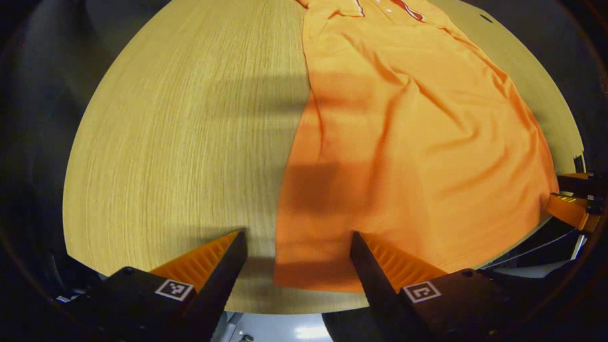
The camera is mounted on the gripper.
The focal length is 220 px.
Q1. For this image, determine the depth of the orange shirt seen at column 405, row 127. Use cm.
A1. approximately 17.2 centimetres

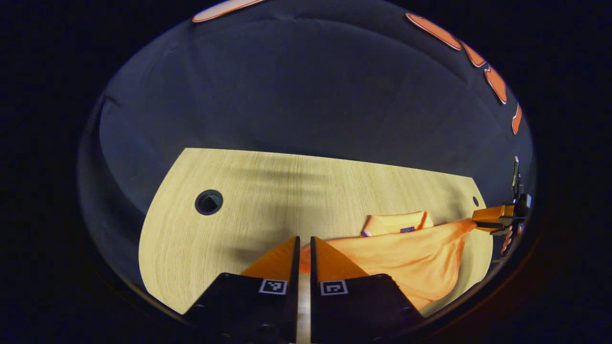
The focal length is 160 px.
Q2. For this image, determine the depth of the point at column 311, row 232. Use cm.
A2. approximately 22.7 centimetres

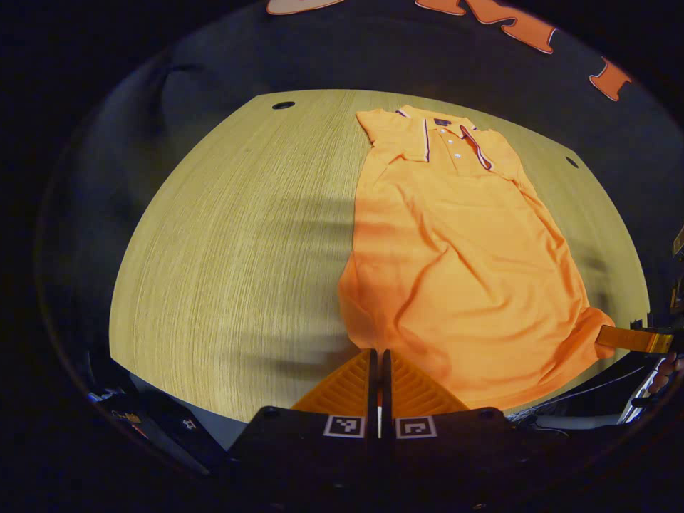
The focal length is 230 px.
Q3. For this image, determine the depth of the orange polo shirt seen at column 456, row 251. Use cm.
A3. approximately 22.8 centimetres

